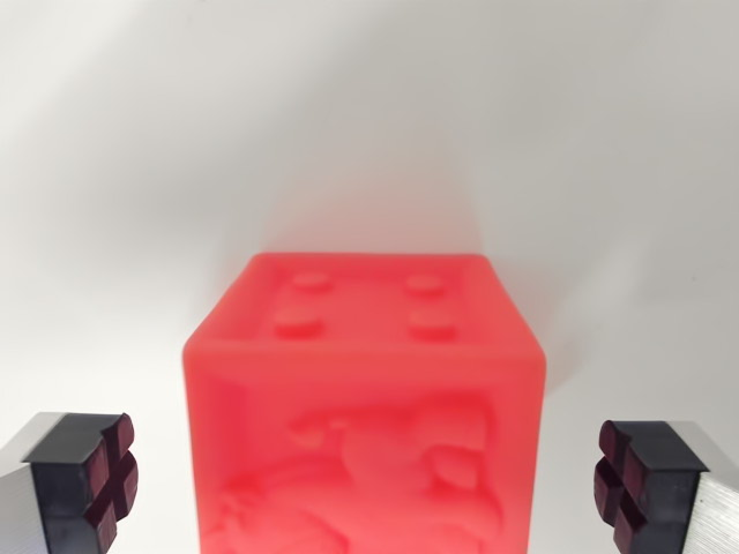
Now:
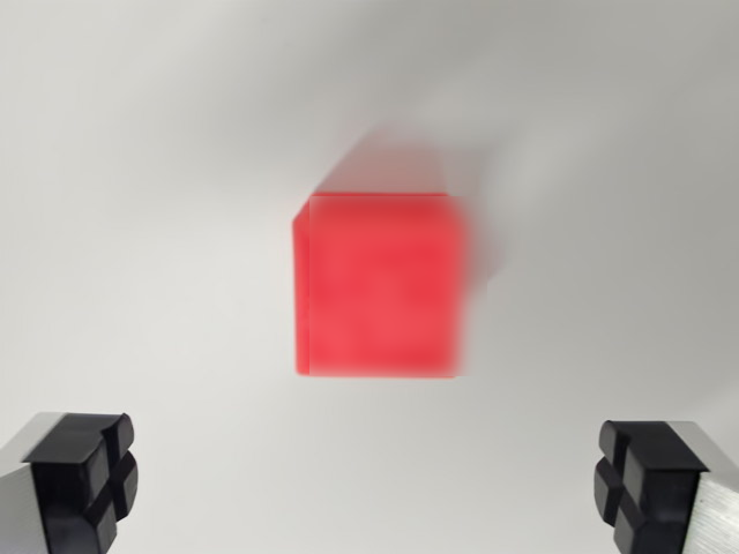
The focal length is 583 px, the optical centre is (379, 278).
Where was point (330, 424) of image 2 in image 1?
out of view
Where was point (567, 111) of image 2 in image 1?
[700, 116]
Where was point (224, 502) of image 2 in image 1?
out of view
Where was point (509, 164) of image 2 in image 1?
[595, 207]
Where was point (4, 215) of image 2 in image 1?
out of view
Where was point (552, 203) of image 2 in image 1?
[665, 273]
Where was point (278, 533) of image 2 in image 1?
out of view
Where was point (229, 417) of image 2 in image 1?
out of view
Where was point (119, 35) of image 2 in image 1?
out of view
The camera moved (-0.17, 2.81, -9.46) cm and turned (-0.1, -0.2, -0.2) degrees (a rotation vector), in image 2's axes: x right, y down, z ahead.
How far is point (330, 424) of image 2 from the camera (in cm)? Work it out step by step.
Same point in image 1: out of view, so can't triangulate
Estimated depth ≈ 25.8 cm
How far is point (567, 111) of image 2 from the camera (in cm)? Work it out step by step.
Same point in image 1: (700, 116)
Lens distortion: small
Corrected for the turn = (700, 116) rotated by (0.1, 0.2, 0.2) degrees = (703, 116)
Disparity in x = 703 - 567 = 136 px
Pixels from centre = 703 - 379 = 324 px
Depth = (focal length · move right - pixels from centre · move ahead) / disparity = (583 · (-0.17) - 324 · (-9.46)) / 136 = (-99.11 - (-3065.04)) / 136 = 2965.93 / 136 = 21.8 cm
